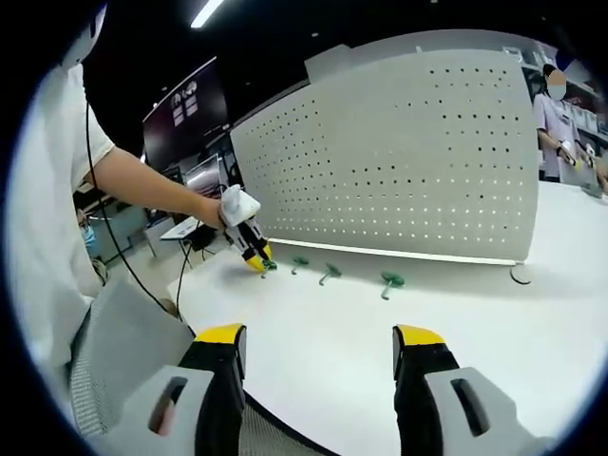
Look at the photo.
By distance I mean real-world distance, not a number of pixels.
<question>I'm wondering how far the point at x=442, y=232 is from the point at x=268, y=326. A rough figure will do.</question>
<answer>0.34 m</answer>
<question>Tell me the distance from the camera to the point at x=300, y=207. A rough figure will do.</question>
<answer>0.49 m</answer>
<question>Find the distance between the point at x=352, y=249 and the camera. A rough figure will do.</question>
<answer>0.45 m</answer>
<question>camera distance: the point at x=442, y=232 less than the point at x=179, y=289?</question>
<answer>Yes</answer>
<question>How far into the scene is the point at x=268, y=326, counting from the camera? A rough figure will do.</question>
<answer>0.30 m</answer>
